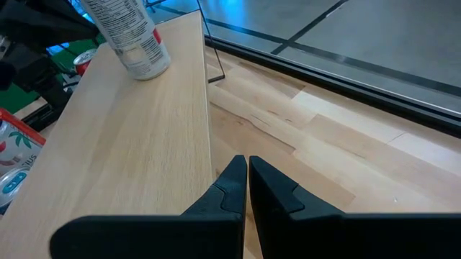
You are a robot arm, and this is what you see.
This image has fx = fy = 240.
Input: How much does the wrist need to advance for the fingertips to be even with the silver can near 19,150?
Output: About 19.2 cm along the axis.
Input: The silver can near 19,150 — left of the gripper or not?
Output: yes
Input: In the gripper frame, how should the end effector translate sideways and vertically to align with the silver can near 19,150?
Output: Go 30.0 cm left and 8.7 cm down.
